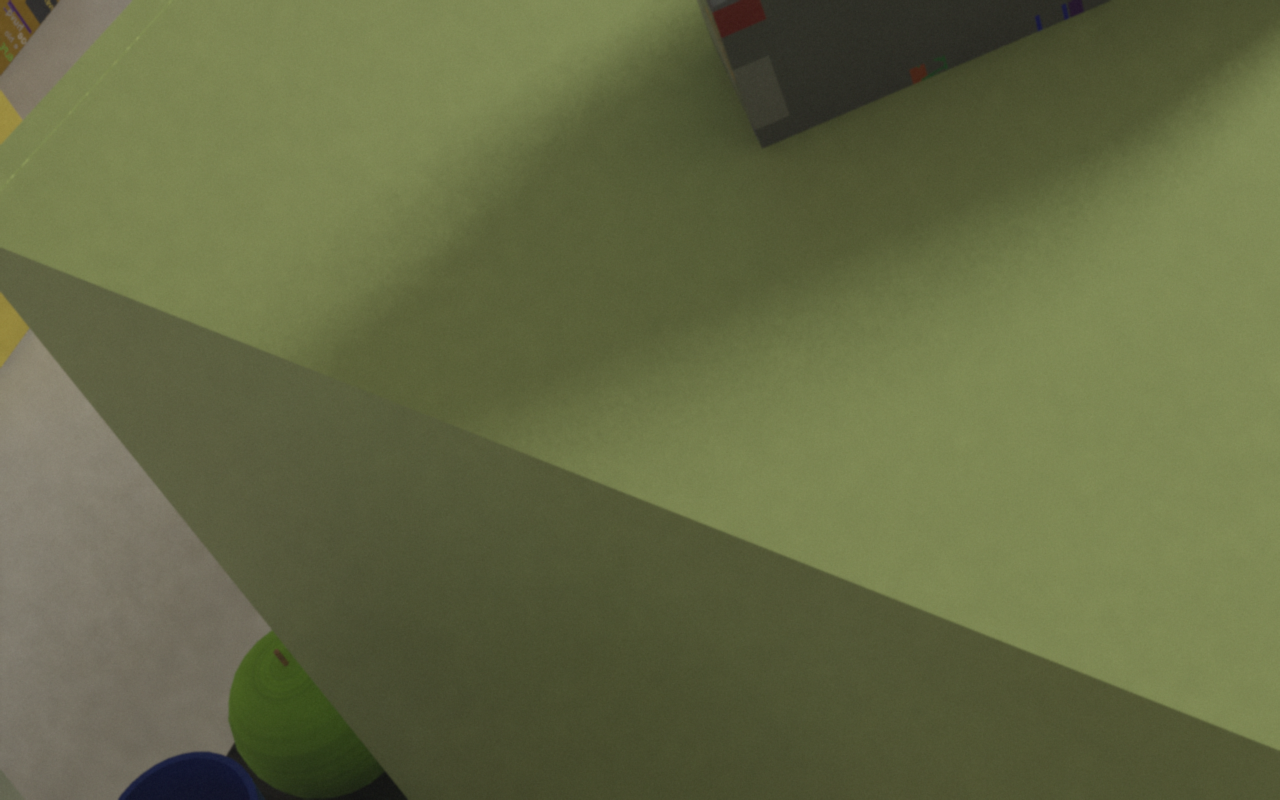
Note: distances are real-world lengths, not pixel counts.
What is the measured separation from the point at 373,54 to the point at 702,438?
0.564ft

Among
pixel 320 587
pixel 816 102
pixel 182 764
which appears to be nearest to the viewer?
pixel 816 102

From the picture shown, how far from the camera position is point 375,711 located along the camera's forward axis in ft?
2.520

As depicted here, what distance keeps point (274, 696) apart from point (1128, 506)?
56.4 centimetres

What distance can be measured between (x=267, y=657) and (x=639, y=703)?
0.391 m

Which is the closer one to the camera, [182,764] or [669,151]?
[669,151]

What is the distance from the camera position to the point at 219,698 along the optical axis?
2211mm

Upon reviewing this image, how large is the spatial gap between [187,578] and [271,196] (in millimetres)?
1805

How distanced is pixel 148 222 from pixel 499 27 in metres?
0.104

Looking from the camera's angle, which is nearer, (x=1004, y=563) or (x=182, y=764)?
(x=1004, y=563)

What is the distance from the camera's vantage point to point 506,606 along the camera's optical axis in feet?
1.932

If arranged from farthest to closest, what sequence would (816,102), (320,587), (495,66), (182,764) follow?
(182,764)
(320,587)
(495,66)
(816,102)

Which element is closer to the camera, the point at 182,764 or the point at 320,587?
the point at 320,587

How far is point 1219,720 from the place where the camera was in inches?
15.94

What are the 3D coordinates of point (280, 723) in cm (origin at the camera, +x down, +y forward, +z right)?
(13.5, 93.0, -15.0)

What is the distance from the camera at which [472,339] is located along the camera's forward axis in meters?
0.518

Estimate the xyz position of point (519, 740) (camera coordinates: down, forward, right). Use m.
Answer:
(0.105, 0.690, -0.037)

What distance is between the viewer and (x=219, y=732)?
2.185m

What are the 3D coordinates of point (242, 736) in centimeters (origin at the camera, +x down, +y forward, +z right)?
(14.2, 94.3, -16.8)

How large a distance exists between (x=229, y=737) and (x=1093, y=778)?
5.933 ft

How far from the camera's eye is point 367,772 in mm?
948

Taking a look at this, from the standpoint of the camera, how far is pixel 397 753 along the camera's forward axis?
2.626ft

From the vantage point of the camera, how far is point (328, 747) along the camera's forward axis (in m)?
0.931
